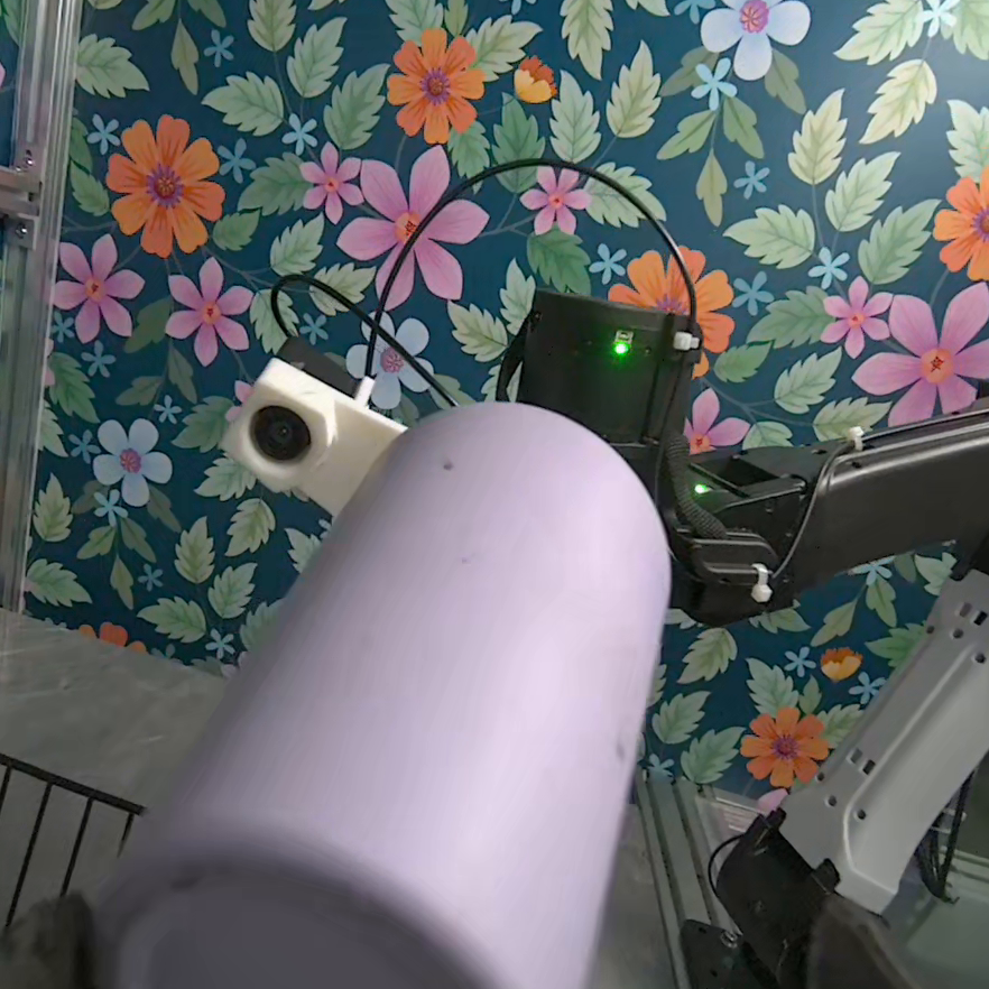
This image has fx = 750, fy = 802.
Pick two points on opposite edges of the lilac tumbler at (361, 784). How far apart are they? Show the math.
Actual size ≈ 5.8 cm
Edge pixels: (197, 750), (618, 839)
Size in pixels = √((618 − 197)² + (839 − 750)²) = 430 px
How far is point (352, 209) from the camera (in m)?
0.73
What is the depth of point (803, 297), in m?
0.70
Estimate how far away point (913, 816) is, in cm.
42.9
